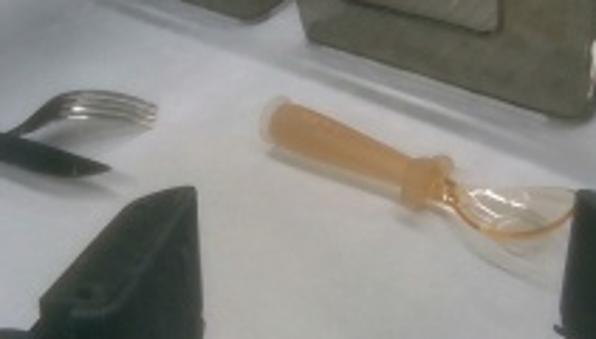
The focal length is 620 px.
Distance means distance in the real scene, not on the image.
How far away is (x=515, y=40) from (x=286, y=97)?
10.8 cm

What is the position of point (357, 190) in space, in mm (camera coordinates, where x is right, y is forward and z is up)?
(23, 233, -8)

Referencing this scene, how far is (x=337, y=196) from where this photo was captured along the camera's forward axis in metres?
0.233

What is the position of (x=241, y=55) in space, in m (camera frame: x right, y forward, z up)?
(-0.029, 0.324, 0.059)

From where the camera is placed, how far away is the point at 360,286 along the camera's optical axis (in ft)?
0.657

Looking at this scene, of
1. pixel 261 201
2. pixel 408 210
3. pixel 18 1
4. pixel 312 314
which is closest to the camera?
pixel 312 314

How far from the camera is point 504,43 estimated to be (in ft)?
0.743

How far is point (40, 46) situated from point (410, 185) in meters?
0.271

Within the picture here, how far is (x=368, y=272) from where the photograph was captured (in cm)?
20.4

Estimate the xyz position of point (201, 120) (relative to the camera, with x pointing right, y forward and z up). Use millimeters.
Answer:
(-44, 289, 23)

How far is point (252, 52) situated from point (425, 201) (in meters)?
0.146

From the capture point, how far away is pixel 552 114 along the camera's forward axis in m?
0.232

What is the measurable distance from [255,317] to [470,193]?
87 millimetres

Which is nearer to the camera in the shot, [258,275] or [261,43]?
[258,275]

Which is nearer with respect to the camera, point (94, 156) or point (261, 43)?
point (94, 156)

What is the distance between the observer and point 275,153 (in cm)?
26.0

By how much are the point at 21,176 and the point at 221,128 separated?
0.096 metres

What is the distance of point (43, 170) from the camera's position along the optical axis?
0.900ft

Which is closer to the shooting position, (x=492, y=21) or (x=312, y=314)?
(x=312, y=314)

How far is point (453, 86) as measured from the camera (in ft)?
0.866

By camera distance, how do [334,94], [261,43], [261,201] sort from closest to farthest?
1. [261,201]
2. [334,94]
3. [261,43]

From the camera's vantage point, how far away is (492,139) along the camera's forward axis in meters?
0.235

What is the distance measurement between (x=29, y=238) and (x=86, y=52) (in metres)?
0.147
